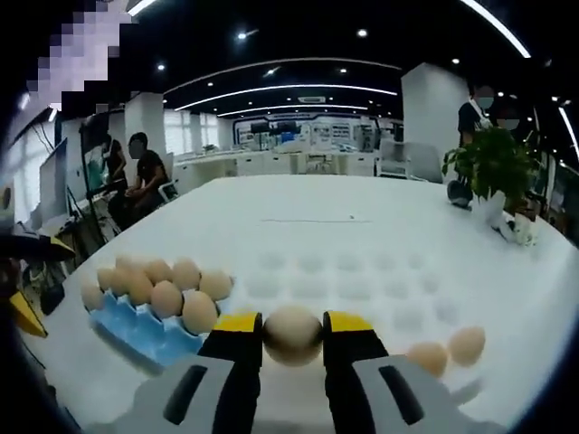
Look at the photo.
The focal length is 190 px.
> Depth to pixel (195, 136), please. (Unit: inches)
213.4
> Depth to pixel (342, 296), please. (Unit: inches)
8.1
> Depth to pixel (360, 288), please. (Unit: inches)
8.4
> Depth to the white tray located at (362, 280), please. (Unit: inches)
9.0
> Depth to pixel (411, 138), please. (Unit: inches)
115.7
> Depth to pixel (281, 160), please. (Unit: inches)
100.9
